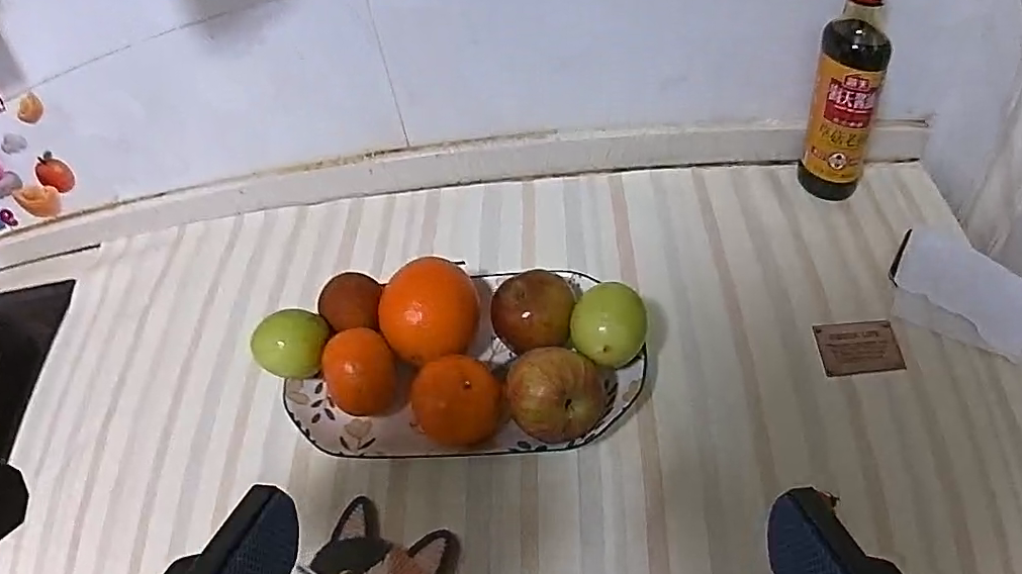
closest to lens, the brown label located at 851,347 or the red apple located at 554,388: the red apple
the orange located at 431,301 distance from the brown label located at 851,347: 0.34m
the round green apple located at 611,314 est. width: 0.05m
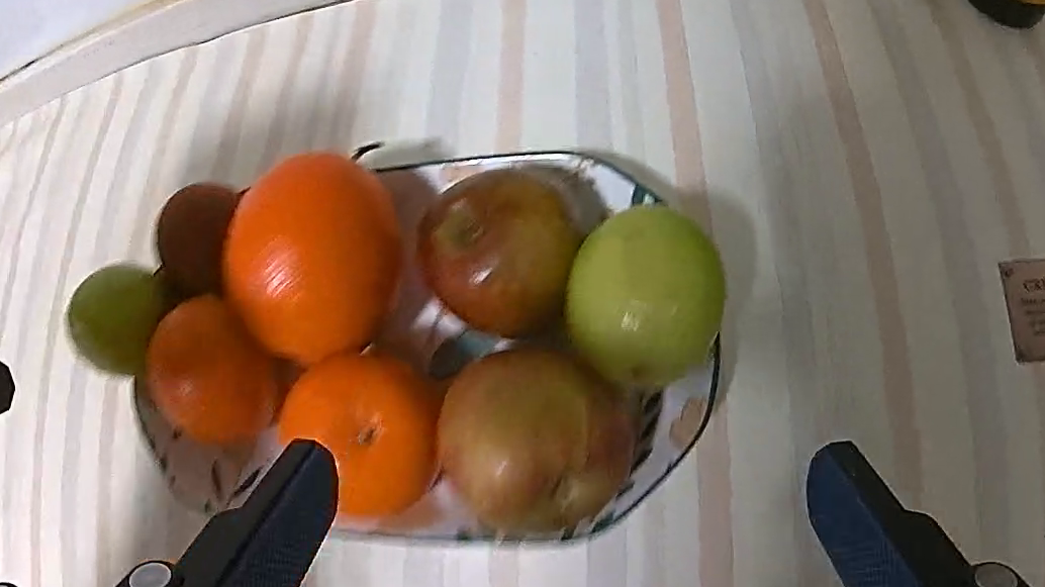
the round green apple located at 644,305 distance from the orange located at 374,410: 0.10m
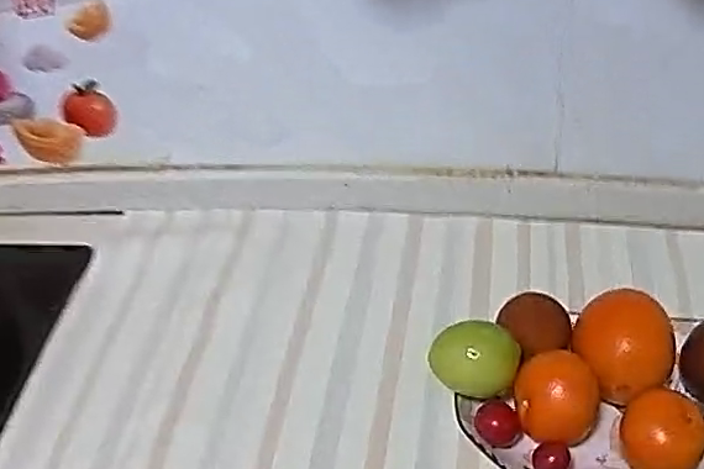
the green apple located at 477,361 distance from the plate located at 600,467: 0.12m
